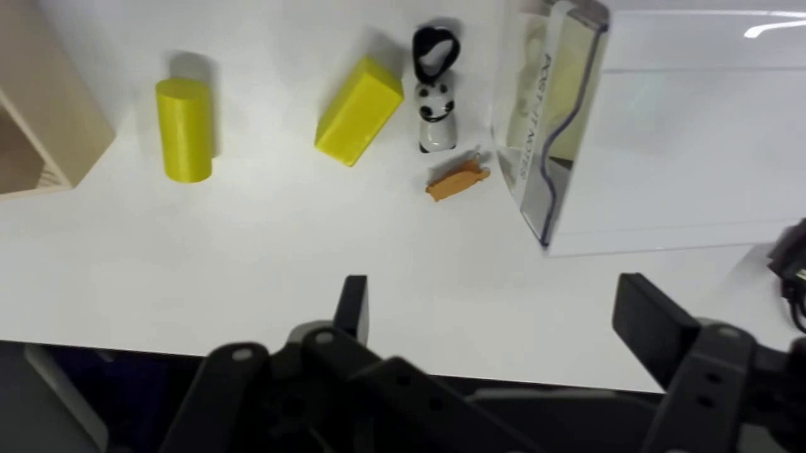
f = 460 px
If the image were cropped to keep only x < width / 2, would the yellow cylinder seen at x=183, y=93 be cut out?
no

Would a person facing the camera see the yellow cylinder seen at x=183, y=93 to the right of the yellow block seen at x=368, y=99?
yes

